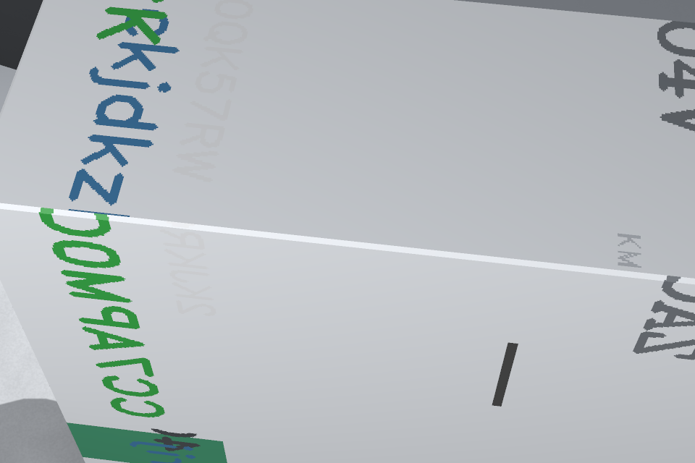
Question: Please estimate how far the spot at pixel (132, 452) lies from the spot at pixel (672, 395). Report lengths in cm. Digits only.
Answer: 14.6

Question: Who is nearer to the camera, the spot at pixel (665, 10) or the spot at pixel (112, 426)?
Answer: spot at pixel (112, 426)

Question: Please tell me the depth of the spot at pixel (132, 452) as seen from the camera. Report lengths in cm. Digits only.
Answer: 31.4

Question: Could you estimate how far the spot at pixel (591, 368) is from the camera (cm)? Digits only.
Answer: 24.3

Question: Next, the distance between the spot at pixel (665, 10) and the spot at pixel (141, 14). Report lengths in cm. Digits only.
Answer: 28.4

